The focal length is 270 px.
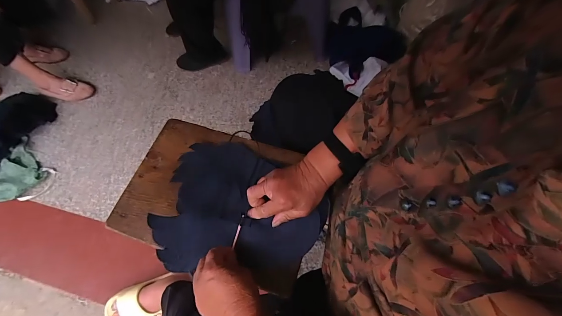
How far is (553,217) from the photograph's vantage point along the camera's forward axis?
0.419 ft

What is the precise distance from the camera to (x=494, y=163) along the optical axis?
18.6cm

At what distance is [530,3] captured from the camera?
7.10 inches

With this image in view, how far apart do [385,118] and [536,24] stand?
164mm

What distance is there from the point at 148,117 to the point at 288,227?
906mm

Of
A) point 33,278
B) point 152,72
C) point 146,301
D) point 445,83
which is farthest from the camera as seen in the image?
point 152,72

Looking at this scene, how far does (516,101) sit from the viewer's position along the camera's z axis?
17.5 centimetres

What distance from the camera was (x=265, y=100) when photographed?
1.055 meters

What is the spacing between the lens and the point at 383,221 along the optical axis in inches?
10.39

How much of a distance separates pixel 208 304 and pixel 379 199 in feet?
0.771

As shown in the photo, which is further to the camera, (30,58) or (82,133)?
(30,58)

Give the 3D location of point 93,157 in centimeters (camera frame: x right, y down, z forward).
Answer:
(-71.5, -0.3, 101.8)

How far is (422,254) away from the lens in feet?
0.668

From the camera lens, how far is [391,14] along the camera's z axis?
1025mm

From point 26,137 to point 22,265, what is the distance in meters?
0.511

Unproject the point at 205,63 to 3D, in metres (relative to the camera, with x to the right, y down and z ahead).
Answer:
(-0.339, -0.424, 1.197)

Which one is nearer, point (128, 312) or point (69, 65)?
point (128, 312)

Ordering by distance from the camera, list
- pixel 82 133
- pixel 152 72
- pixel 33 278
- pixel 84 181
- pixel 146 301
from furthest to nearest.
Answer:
pixel 152 72, pixel 82 133, pixel 84 181, pixel 33 278, pixel 146 301

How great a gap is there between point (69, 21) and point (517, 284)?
187.5 cm

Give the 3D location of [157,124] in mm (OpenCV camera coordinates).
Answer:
(-485, -134, 1053)

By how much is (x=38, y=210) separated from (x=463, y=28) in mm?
1257

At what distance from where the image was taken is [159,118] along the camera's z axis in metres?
1.066

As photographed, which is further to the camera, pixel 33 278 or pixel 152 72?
pixel 152 72
